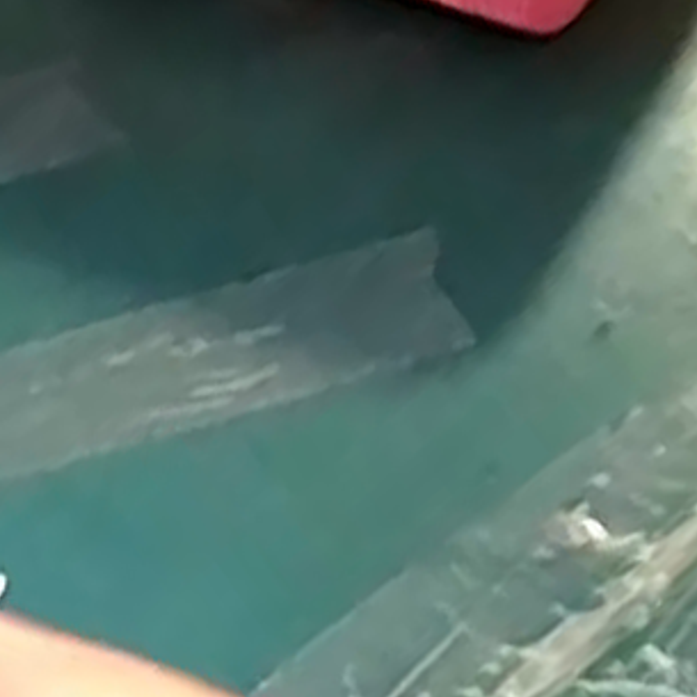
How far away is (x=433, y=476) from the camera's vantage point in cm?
43.4

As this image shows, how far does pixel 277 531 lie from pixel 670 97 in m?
0.187

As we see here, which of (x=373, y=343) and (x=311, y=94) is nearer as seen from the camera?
(x=373, y=343)

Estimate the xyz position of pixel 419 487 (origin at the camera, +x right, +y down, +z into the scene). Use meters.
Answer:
(0.017, 0.033, 0.431)

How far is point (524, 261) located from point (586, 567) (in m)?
0.094

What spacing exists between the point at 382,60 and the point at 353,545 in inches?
7.01

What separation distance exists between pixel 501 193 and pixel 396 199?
0.029m

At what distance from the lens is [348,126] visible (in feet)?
1.695

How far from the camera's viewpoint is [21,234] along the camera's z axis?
1.536 ft

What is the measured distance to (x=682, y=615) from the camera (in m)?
0.412

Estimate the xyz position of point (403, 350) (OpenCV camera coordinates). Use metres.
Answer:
(0.014, 0.000, 0.460)

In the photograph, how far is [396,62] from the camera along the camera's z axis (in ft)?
1.757

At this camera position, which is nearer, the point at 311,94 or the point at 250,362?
the point at 250,362

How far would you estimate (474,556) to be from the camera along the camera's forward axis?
1.374ft

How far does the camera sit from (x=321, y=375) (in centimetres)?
45.3

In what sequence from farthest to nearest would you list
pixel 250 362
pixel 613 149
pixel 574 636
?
pixel 613 149 → pixel 250 362 → pixel 574 636

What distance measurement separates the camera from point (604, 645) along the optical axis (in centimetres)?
40.6

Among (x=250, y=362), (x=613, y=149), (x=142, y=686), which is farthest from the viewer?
(x=613, y=149)

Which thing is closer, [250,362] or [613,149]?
[250,362]

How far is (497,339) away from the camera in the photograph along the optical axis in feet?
1.531

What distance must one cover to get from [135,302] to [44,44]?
0.119m

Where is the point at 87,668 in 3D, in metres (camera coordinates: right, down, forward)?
(-0.034, 0.042, 0.233)

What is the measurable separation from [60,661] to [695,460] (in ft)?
0.810
